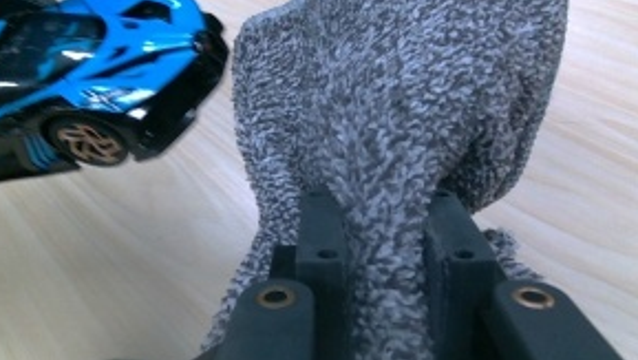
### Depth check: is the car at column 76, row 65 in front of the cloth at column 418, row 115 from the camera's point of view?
No

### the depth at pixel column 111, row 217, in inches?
Somewhere near 10.1 in.

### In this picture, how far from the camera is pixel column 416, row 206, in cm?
About 8.6 cm from the camera.

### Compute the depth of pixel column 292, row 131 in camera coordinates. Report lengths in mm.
Pixel column 292, row 131 sits about 117 mm away.

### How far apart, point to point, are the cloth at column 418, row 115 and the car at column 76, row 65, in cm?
Roughly 10.3 cm.

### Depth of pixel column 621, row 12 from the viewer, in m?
Roughly 0.275 m from the viewpoint.

